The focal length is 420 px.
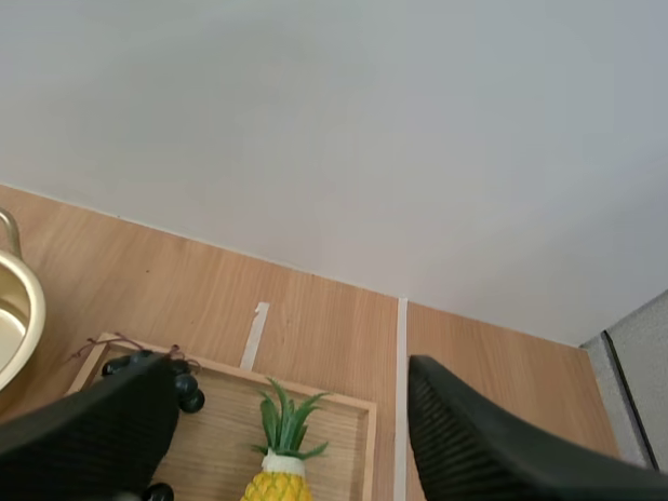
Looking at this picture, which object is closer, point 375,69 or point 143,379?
point 143,379

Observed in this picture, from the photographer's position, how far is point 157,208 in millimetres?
468

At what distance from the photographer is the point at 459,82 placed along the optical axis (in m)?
0.325

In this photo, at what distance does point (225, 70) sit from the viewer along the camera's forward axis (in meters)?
0.342

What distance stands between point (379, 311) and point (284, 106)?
0.263 m

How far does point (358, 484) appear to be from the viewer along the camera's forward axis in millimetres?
364

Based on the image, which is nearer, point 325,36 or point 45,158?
point 325,36

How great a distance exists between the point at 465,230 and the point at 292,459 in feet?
0.901

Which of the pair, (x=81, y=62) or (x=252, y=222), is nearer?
(x=81, y=62)

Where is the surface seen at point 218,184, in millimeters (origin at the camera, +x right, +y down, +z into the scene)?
(-117, -68, 430)

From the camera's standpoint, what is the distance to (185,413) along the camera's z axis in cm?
36.2

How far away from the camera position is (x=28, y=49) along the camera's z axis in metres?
0.349

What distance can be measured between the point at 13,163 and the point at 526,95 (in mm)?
505

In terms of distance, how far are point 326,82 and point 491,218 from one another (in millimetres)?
210

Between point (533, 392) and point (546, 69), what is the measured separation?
1.190 ft

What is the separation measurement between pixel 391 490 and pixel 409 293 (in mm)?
223

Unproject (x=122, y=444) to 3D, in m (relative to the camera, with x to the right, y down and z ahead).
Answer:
(-0.045, 0.041, 0.088)

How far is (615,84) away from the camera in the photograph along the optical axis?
1.023ft

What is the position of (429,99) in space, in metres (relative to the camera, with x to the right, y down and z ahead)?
(0.077, -0.122, 0.339)

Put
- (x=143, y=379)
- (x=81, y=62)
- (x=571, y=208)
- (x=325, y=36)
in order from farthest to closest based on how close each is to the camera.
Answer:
(x=571, y=208) → (x=81, y=62) → (x=325, y=36) → (x=143, y=379)

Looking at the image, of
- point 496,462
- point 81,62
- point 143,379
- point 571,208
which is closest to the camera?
point 496,462

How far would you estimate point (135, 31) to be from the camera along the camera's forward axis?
0.328 m

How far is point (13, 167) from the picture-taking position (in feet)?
1.478
